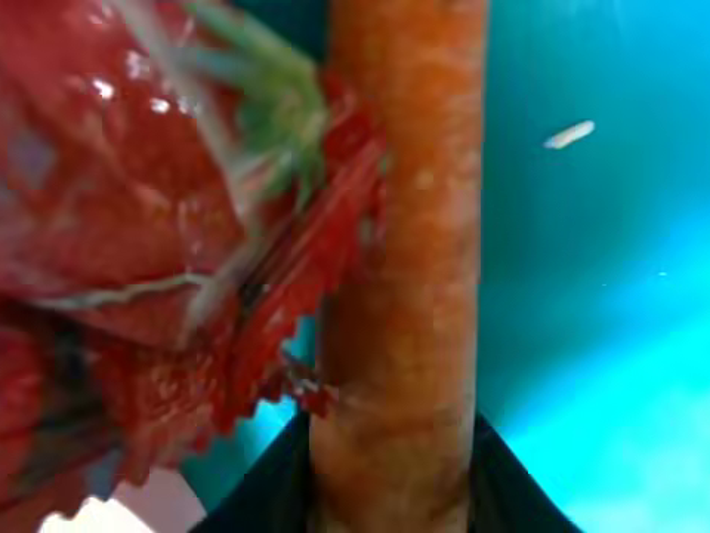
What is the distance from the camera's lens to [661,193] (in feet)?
0.245

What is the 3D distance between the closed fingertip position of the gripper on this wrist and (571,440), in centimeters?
4.2

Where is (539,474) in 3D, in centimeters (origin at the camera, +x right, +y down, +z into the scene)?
(4.2, 4.7, 10.6)

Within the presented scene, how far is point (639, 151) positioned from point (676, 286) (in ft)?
0.089

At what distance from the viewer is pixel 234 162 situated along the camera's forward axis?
2.44 inches

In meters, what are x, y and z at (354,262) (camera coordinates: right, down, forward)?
(0.000, -0.001, 0.071)

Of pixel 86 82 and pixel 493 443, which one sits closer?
pixel 86 82

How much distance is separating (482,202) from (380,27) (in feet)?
0.103

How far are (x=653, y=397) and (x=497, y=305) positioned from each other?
4.0 centimetres

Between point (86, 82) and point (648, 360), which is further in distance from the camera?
point (648, 360)

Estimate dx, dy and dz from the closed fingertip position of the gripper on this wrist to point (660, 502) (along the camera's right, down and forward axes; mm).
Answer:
(67, 22, 13)

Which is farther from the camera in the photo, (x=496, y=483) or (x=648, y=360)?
(x=648, y=360)

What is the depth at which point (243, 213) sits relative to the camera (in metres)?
0.064

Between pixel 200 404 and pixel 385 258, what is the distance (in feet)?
0.109

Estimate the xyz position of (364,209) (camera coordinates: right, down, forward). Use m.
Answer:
(0.001, -0.008, 0.070)

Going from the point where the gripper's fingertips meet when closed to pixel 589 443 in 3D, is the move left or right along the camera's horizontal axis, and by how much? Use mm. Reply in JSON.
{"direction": "right", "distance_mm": 45}

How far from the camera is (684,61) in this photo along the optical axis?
0.216 feet

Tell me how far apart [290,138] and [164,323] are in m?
0.029

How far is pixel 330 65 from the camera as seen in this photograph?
2.91 inches

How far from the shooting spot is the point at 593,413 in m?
0.097

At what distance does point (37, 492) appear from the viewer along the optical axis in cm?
6.0

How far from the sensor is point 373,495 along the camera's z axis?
7.5cm

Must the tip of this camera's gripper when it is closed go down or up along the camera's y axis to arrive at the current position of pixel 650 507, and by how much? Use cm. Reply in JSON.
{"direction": "down", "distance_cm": 2.3}

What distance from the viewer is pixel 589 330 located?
8.8 cm

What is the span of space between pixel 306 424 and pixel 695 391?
0.078m
